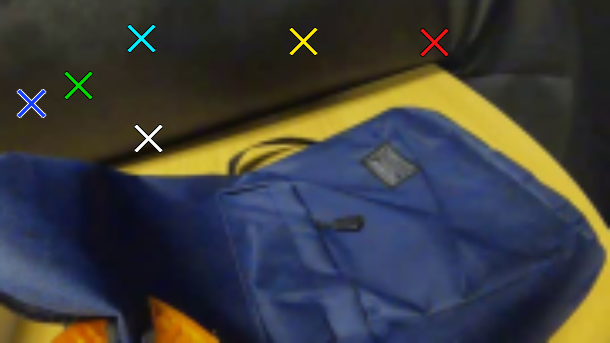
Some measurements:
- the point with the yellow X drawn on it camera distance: 39 cm.
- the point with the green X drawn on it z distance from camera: 32 cm.
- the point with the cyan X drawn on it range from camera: 31 cm.
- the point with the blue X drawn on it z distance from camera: 31 cm.
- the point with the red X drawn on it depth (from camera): 47 cm.
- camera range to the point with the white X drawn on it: 42 cm.
